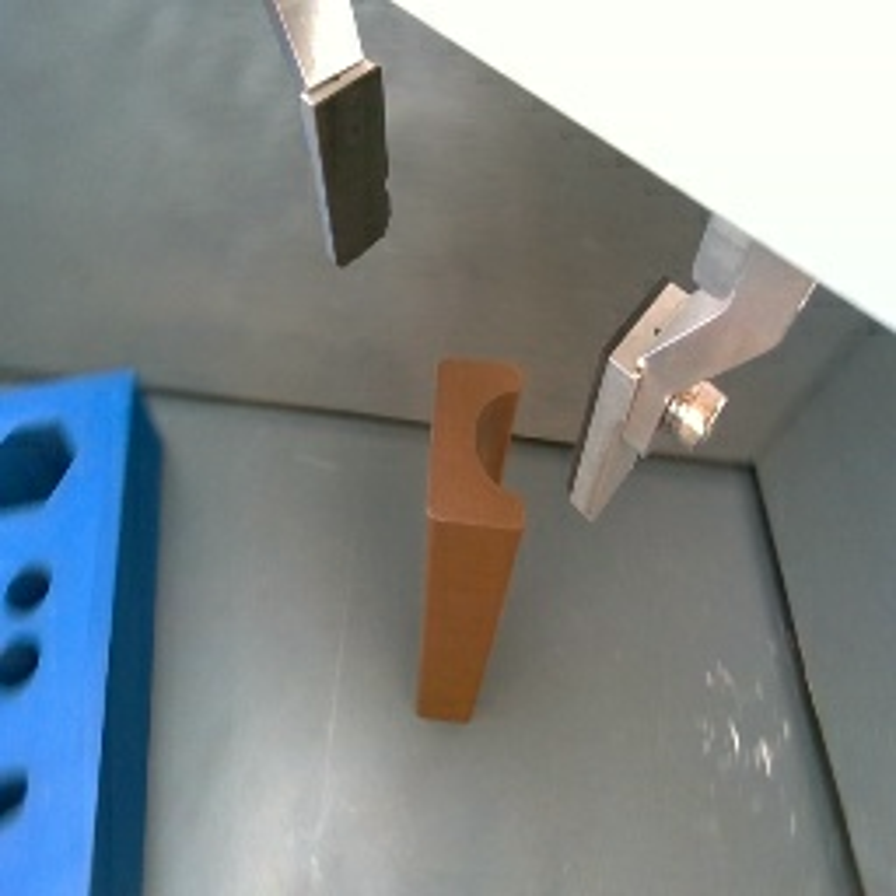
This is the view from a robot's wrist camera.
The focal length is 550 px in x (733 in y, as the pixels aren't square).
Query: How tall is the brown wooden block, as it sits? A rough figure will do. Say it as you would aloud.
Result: fifteen centimetres
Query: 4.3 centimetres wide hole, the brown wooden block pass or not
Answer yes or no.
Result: yes
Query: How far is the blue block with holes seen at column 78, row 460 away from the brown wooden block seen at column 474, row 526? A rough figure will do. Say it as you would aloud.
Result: twenty-three centimetres
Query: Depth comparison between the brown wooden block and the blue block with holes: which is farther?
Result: the blue block with holes
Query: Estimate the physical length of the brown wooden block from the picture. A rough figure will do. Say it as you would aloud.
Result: fifteen centimetres
